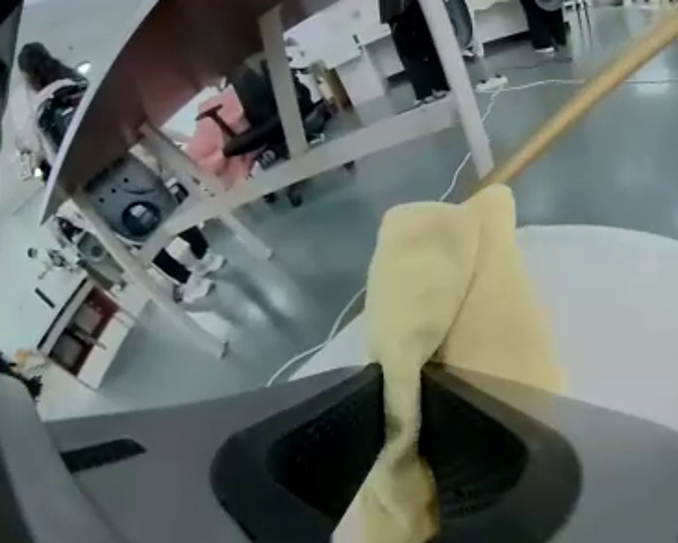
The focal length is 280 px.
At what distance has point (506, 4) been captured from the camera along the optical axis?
6.089 feet

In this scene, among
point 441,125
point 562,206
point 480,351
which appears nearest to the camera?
point 480,351

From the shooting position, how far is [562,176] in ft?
2.435

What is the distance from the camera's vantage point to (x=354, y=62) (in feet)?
8.350

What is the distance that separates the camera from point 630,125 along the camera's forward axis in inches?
26.05

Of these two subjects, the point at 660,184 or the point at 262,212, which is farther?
the point at 262,212

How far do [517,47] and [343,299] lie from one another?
3291 millimetres

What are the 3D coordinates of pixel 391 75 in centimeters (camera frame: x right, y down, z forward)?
(52.8, -227.1, 270.4)

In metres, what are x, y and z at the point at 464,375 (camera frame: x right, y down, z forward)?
(0.044, 0.039, 0.094)

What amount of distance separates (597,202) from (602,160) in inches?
10.16

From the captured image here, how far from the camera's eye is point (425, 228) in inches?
4.13

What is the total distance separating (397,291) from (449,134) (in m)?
1.561

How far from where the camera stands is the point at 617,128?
0.697 metres

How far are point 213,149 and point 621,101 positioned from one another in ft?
8.531

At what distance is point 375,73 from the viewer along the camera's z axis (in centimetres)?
258.0

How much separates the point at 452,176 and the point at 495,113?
64.2cm

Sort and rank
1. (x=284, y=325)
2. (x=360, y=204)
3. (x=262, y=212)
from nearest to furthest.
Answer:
(x=284, y=325)
(x=360, y=204)
(x=262, y=212)

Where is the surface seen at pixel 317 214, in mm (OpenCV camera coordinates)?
(-117, -298, 1464)

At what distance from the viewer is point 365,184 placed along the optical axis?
1415mm

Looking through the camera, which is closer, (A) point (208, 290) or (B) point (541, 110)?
(B) point (541, 110)

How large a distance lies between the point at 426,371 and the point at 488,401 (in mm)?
31

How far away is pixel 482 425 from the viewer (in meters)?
0.067

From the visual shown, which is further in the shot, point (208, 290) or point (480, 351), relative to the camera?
point (208, 290)
